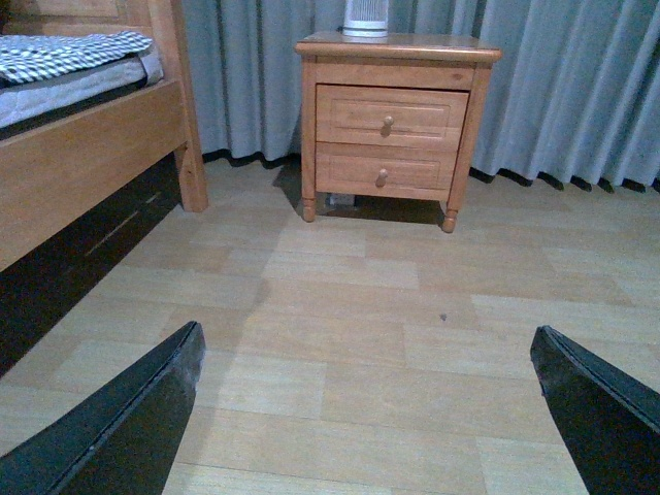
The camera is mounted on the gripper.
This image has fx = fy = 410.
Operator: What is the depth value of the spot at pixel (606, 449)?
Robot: approximately 7.8 cm
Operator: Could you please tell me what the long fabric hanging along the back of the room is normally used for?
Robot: It is normally used to cover a window for privacy and to block light.
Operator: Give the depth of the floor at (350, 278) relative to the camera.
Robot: approximately 101.0 cm
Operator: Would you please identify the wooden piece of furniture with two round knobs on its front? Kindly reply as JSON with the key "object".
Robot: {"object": "nightstand"}
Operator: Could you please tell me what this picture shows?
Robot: It shows a bedroom with a pale wood-look floor, a wooden bed on the left, a wooden nightstand in front of blue-grey curtains, and two dark gripper fingers at the lower corners.
